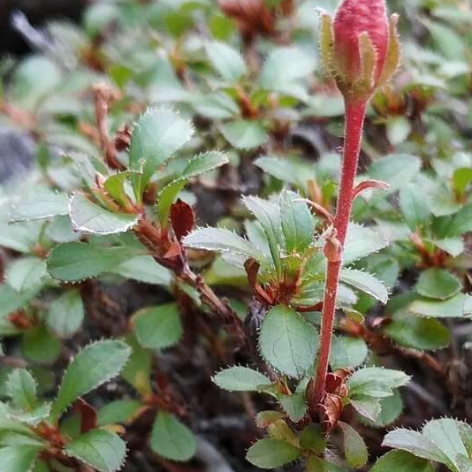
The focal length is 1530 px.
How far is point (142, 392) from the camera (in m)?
0.149
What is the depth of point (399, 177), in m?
0.146
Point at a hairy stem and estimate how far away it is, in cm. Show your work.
Location: (336, 243)
Edges: (315, 409), (358, 102)
Span in the image = sqrt((358 - 315)^2 + (409 - 102)^2) = 310 px
Real span ≈ 2.3 cm
Depth = focal length * real span / span in the image = 1530 * 2.3 / 310 = 11.4 cm
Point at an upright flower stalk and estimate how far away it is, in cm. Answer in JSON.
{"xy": [358, 86], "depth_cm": 11.2}
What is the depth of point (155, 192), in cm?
14.1
